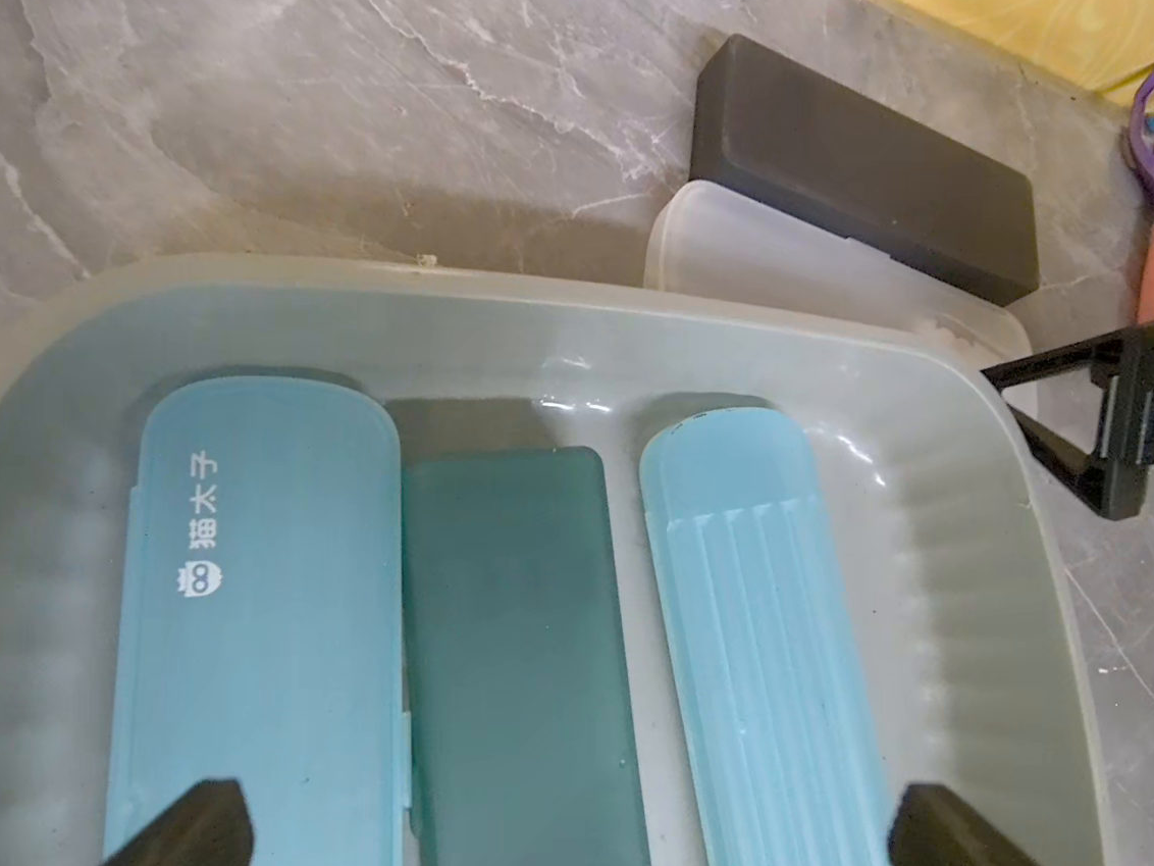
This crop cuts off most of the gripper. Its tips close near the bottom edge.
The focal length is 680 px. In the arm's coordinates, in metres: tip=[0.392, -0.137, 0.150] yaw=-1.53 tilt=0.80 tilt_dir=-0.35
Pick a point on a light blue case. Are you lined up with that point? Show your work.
Light blue case: pixel (793, 799)
Where the gripper would land if lowered vertically: (410, 717)
Gap right in the image ≈ 0.139 m
Gap up in the image ≈ -0.033 m
Image right, in the arm's axes = (cos(yaw), sin(yaw)) = (cos(-1.53), sin(-1.53)) = (0.041, -0.999)
Image up, in the arm's axes = (-sin(yaw), cos(yaw)) = (0.999, 0.041)
Move = gap right × image right + gap up × image up = 0.139 × (0.041, -0.999) + (-0.033) × (0.999, 0.041) = (-0.027, -0.140) m
Goal = tip + move = (0.392, -0.137) + (-0.027, -0.140) = (0.365, -0.277) m
Distance to move = √((-0.027)² + (-0.140)²) = 0.143 m
Lined up (within 0.02 m)? 0.143 ≥ 0.02, so no
